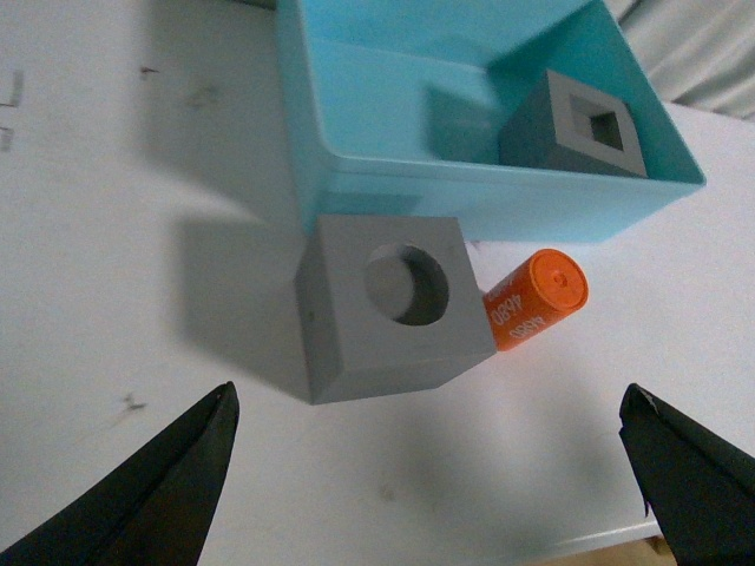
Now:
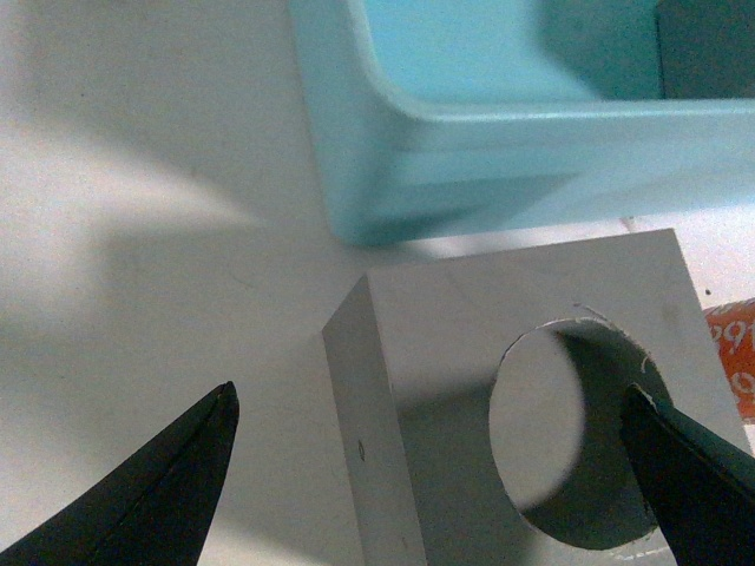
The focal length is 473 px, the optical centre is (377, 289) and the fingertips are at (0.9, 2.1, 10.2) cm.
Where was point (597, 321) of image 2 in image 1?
[415, 246]
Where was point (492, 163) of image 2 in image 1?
[378, 183]
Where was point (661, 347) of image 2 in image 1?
[443, 259]
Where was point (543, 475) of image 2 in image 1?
[395, 309]
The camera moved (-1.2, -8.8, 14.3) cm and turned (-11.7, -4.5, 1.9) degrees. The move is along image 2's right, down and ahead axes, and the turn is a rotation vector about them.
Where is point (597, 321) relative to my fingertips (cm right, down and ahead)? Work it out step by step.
In image 1: (415, 246)
Lens distortion: small
With the camera's turn undone = (415, 246) rotated by (11.7, 4.5, -1.9) degrees = (452, 142)
Shift in y = 142 - 321 = -179 px
Pixels from centre = 142 - 289 = -147 px
Depth = (focal length * move down - pixels from centre * move ahead) / shift = (473 * (-8.8) - (-147) * 14.3) / (-179) = (-4162.4 - (-2102.1)) / (-179) = -2060.3 / (-179) = 11.5 cm
Right of the camera = (x - centre x) * depth / focal length = (597 - 377) * 11.5 / 473 = 5.3 cm
Down from the camera = (y - centre y) * depth / focal length = (321 - 289) * 11.5 / 473 = 0.8 cm
From the fingertips = (right, down, depth) - fingertips = (5.3, 0.8, 11.5) - (0.9, 2.1, 10.2) = (4.4, -1.3, 1.3) cm
Is that point where the fingertips would close? no
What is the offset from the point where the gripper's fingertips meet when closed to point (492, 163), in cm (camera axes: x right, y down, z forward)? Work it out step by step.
In image 1: (378, 183)
Lens distortion: small
With the camera's turn undone = (378, 183) rotated by (11.7, 4.5, -1.9) degrees = (411, 74)
Shift in y = 74 - 163 = -89 px
Pixels from centre = 74 - 289 = -215 px
Depth = (focal length * move down - pixels from centre * move ahead) / shift = (473 * (-8.8) - (-215) * 14.3) / (-89) = (-4162.4 - (-3074.5)) / (-89) = -1087.9 / (-89) = 12.2 cm
Right of the camera = (x - centre x) * depth / focal length = (492 - 377) * 12.2 / 473 = 3.0 cm
Down from the camera = (y - centre y) * depth / focal length = (163 - 289) * 12.2 / 473 = -3.2 cm
From the fingertips = (right, down, depth) - fingertips = (3.0, -3.2, 12.2) - (0.9, 2.1, 10.2) = (2.1, -5.3, 2.0) cm
Is that point where the fingertips would close? no
